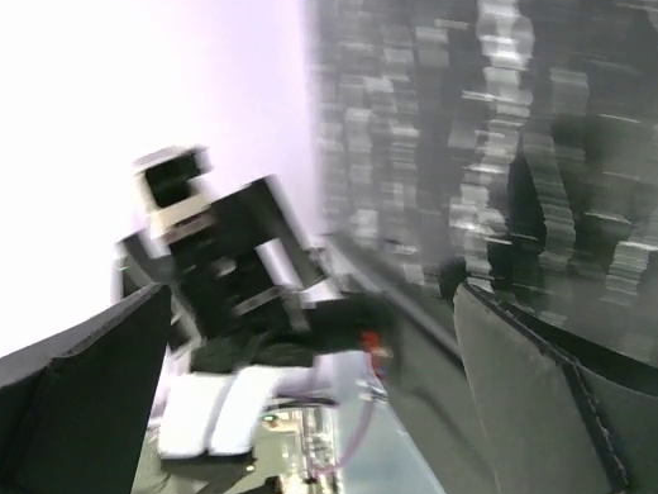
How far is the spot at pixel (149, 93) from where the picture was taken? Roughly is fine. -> 76 centimetres, roughly.
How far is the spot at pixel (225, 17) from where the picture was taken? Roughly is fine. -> 76 centimetres, roughly.
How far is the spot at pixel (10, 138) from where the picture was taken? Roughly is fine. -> 74 centimetres, roughly.
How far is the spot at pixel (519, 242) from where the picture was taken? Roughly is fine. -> 27 centimetres, roughly.
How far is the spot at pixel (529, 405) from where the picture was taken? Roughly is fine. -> 10 centimetres, roughly.
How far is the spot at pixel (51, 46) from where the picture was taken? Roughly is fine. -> 72 centimetres, roughly.
